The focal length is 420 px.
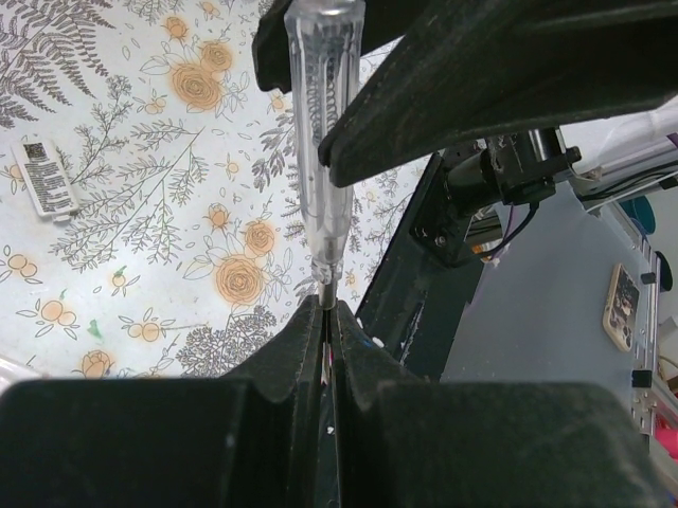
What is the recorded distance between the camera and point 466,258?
1.627ft

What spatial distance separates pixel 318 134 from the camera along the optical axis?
8.0 centimetres

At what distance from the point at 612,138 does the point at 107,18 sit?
0.432 m

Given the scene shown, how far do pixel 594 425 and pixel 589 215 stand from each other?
31.94 inches

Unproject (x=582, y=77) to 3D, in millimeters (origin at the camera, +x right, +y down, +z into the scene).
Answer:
(54, -39, 88)

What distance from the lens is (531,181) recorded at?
0.395 meters

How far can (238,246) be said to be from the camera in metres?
0.340

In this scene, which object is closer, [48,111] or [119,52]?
[48,111]

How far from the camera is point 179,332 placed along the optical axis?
0.299 metres

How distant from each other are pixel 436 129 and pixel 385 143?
12 millimetres

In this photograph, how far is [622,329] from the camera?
0.665 metres

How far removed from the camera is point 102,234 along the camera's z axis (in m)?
0.286

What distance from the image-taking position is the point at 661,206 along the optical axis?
7.555ft

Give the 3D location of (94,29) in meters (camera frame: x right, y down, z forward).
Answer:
(-0.182, -0.177, 0.317)

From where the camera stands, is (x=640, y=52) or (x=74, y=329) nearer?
(x=640, y=52)

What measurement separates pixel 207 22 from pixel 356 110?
380 millimetres

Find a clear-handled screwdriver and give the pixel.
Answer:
[322, 127]

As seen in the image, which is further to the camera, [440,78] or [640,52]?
[640,52]
